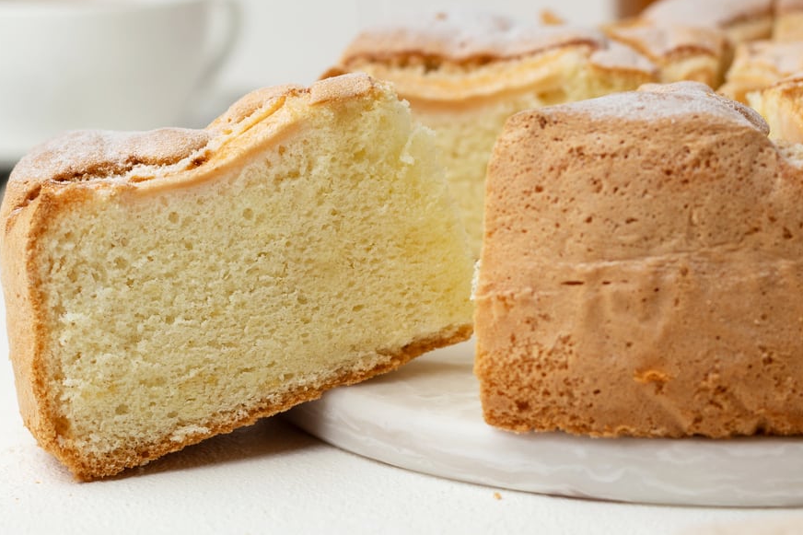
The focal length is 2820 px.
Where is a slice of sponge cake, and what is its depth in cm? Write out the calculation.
Location: (226, 270)
Endpoints: (11, 346), (448, 191)
Size in the image = √((448 − 11)² + (346 − 191)²) = 464 px
True size ≈ 12.4 cm
Depth = focal length × true size ÷ size in the image = 2820 × 12.4 ÷ 464 = 75.4 cm
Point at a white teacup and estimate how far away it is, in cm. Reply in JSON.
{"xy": [88, 54], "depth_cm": 102.4}
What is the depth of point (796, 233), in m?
0.72
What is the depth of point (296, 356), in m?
0.76
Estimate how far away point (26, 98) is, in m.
1.03
